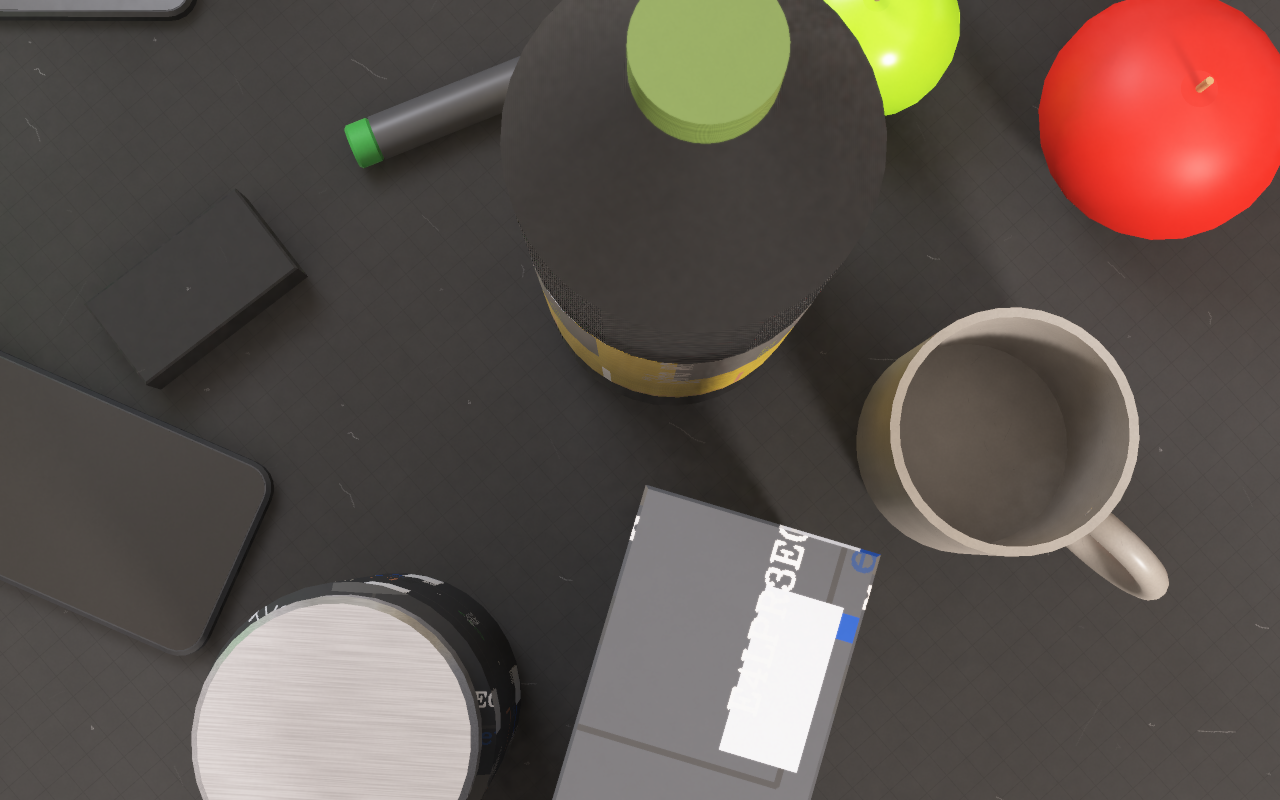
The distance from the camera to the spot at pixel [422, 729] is 48.6 centimetres.
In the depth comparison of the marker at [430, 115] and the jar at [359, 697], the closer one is the jar.
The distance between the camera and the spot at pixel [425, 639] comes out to 48.7 centimetres.
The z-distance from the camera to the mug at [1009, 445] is 62.7 centimetres.
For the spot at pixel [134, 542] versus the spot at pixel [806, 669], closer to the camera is the spot at pixel [806, 669].
